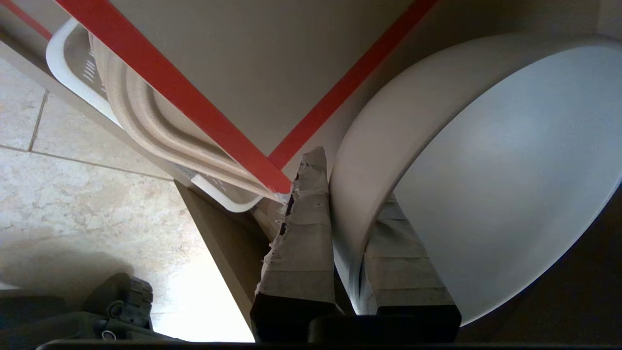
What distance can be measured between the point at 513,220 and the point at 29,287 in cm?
72.6

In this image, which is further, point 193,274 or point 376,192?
point 193,274

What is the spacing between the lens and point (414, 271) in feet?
0.274

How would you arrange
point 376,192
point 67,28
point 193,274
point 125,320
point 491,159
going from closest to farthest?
1. point 376,192
2. point 491,159
3. point 67,28
4. point 125,320
5. point 193,274

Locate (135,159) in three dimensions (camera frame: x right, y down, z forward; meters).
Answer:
(-0.314, -0.036, 0.554)

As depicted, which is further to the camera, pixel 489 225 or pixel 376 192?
pixel 489 225

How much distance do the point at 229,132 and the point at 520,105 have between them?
0.139 m

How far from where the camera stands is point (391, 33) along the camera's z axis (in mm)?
130

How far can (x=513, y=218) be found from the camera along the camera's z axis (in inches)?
7.41

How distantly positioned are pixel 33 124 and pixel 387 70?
542 millimetres

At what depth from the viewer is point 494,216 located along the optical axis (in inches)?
7.50

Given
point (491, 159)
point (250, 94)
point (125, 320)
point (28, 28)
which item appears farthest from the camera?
point (125, 320)

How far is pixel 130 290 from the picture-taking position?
0.559 meters

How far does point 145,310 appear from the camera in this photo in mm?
557

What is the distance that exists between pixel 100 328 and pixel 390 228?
51.3cm

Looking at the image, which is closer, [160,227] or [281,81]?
[281,81]

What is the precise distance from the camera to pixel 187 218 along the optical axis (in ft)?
2.171

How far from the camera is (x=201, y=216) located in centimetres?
44.8

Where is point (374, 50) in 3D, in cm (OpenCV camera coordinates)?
(2.5, -5.3, 12.9)

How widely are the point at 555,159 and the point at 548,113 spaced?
2.9cm

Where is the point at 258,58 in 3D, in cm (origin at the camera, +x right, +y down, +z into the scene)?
(-1.8, -4.1, 10.7)

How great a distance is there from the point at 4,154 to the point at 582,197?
657 mm

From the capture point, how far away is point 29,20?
0.356 meters
